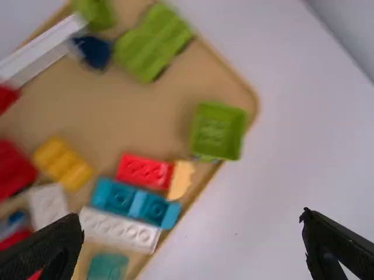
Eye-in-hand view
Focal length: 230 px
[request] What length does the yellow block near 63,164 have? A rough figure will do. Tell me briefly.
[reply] Probably 62mm.
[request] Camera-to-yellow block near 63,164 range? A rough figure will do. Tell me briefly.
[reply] Close to 249mm.
